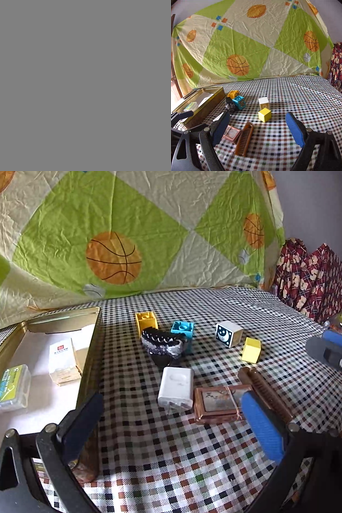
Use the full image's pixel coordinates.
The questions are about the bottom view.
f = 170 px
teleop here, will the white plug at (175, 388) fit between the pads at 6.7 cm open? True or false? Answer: true
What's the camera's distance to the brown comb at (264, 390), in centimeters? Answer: Measured from the camera, the brown comb at (264, 390) is 18.3 cm away.
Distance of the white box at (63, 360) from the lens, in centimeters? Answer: The white box at (63, 360) appears at a camera distance of 19.2 cm.
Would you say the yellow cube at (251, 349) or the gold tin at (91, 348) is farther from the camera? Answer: Between the yellow cube at (251, 349) and the gold tin at (91, 348), the one lying at greater depth is the yellow cube.
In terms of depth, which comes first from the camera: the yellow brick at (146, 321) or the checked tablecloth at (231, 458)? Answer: For the yellow brick at (146, 321) versus the checked tablecloth at (231, 458), closer to the camera is the checked tablecloth.
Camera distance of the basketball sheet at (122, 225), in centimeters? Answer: The camera is separated from the basketball sheet at (122, 225) by 35.4 cm.
